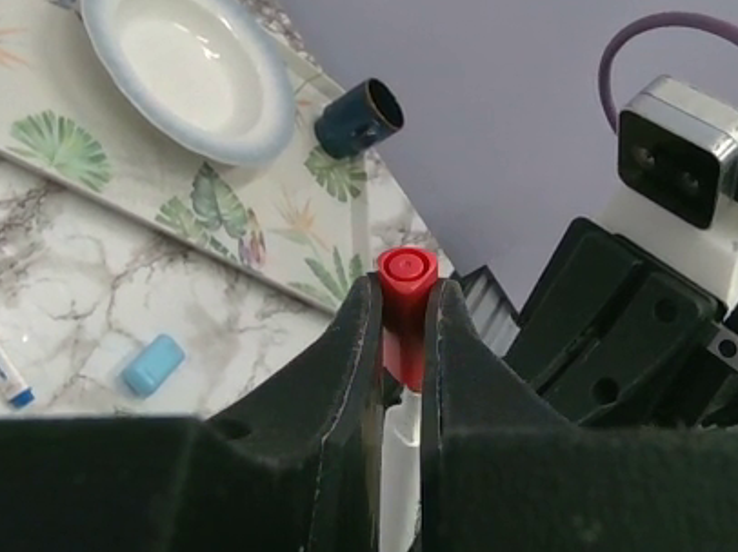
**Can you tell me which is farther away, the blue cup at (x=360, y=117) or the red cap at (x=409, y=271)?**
the blue cup

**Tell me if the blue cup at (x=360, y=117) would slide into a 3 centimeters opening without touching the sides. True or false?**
false

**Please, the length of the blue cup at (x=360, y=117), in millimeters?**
95 millimeters

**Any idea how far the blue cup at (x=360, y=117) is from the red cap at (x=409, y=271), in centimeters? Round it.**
61 centimeters

